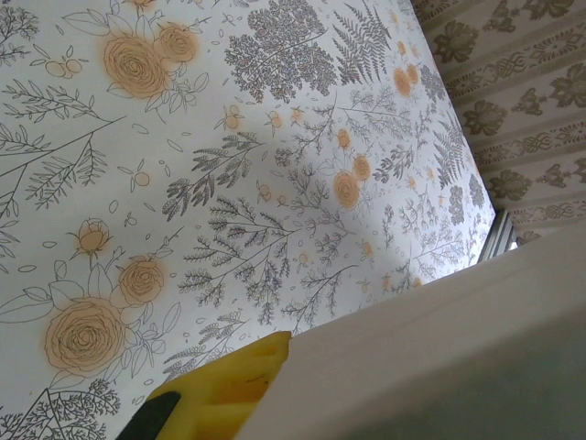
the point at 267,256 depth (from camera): 29cm
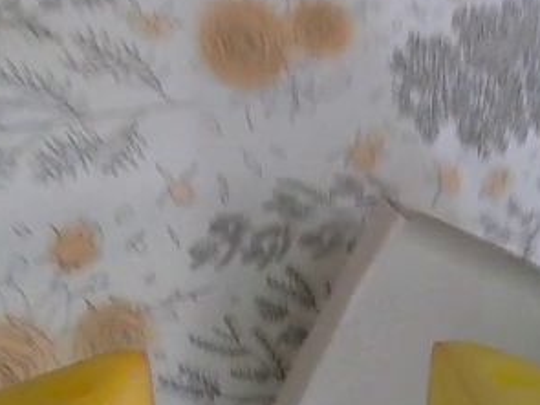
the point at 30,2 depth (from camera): 30cm
